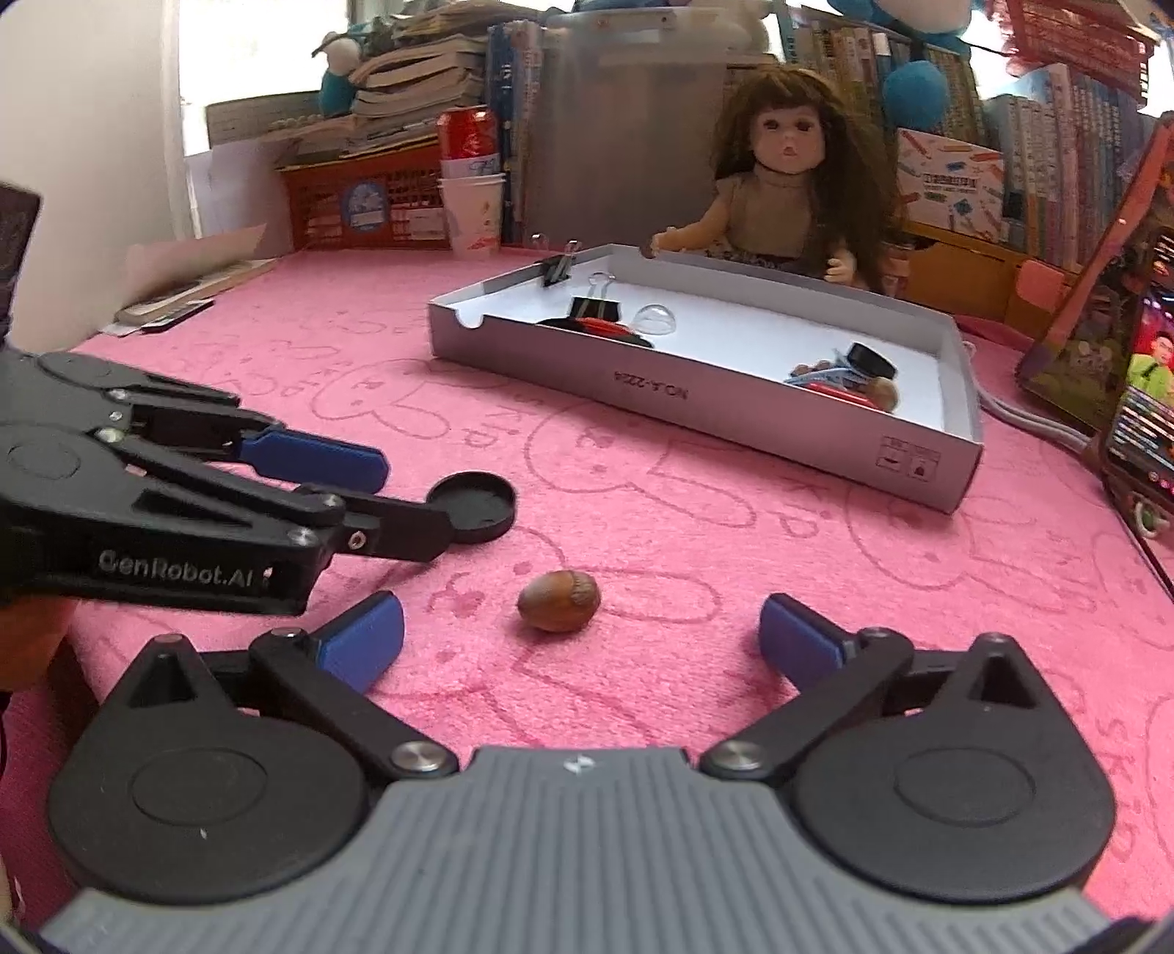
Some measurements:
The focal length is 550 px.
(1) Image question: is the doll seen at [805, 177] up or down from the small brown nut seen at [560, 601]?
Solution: up
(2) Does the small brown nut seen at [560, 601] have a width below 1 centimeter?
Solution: no
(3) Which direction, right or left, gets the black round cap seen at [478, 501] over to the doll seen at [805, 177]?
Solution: right
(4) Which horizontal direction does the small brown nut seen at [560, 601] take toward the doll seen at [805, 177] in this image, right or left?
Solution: right
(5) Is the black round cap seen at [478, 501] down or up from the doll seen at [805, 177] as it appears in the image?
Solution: down
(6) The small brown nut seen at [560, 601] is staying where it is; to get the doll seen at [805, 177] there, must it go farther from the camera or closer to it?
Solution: closer
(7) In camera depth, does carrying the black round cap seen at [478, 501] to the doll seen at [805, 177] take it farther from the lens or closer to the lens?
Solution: farther
